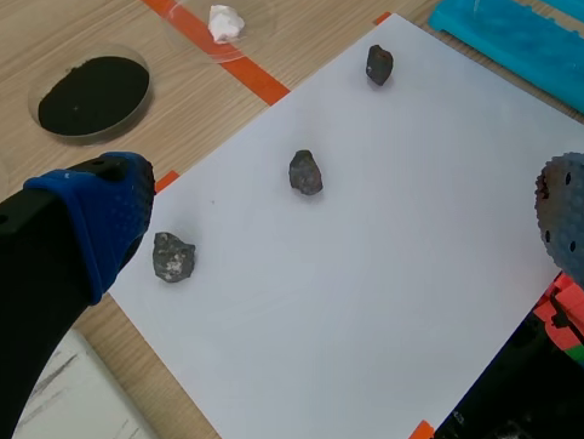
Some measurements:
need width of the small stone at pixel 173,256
2.3 cm.
